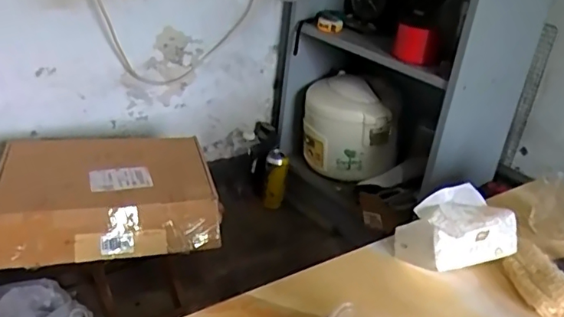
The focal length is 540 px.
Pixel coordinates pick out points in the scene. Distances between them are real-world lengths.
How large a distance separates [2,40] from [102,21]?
0.600 feet

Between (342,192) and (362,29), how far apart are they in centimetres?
39.4

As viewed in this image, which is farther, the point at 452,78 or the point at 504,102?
the point at 504,102

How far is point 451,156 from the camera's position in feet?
3.690

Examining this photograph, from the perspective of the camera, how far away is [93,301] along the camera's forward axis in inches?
44.03

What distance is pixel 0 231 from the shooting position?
0.782 meters

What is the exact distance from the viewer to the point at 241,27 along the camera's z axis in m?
1.263

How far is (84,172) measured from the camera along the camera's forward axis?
3.042ft

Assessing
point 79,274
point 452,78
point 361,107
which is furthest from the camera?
point 361,107

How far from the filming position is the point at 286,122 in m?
1.414

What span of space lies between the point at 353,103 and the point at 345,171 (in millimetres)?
175

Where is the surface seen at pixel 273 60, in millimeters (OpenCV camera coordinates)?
(-22, -247, 1354)

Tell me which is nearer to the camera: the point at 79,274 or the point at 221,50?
the point at 79,274

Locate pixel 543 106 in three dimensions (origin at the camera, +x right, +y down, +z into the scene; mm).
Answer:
(608, -120, 1246)

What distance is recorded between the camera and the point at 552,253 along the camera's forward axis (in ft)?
2.550

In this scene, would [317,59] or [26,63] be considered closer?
[26,63]

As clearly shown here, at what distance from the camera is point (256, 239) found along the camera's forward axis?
1.274 metres

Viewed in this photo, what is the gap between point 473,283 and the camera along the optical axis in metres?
0.690

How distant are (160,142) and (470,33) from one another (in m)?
0.619

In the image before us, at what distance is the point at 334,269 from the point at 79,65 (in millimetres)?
715

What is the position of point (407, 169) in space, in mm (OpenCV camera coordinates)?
(311, 28, 1332)

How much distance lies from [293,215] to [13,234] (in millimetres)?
795

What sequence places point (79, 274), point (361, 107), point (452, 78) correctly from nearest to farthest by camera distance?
point (452, 78)
point (79, 274)
point (361, 107)
